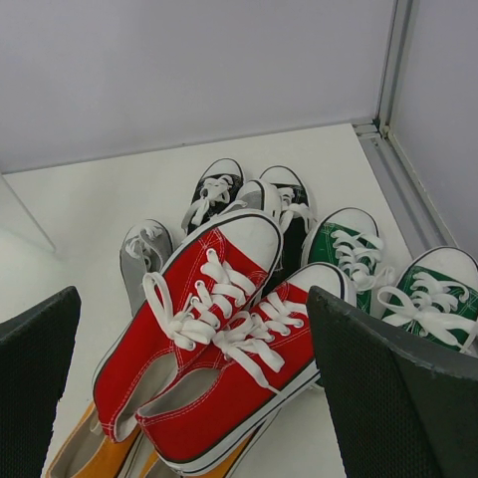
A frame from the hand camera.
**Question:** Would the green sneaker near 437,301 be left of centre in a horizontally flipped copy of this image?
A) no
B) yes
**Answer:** B

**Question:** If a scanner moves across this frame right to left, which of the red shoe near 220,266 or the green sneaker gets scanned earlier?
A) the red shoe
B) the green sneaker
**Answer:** B

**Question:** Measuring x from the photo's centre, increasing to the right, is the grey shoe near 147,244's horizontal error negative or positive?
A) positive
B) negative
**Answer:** B

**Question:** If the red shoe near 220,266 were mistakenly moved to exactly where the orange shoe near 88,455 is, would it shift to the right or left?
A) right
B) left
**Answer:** B

